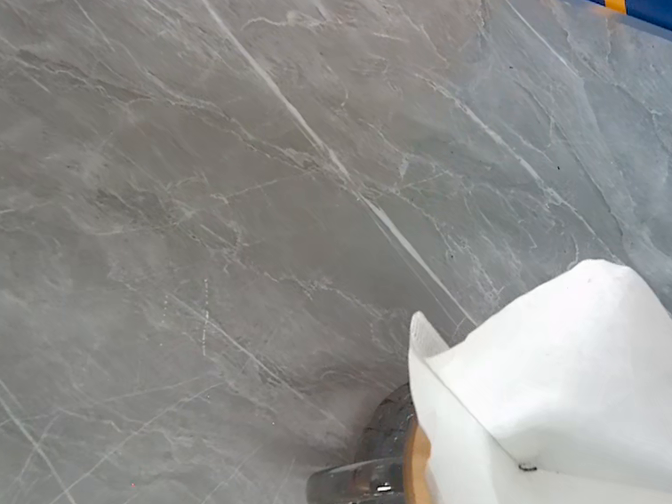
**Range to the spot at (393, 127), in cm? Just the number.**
44

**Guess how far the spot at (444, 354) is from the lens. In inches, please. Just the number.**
7

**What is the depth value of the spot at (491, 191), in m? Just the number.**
0.44

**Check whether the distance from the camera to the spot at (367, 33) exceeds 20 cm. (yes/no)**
yes

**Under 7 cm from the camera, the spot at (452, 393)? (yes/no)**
no

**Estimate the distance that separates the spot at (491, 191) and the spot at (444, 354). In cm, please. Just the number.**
28

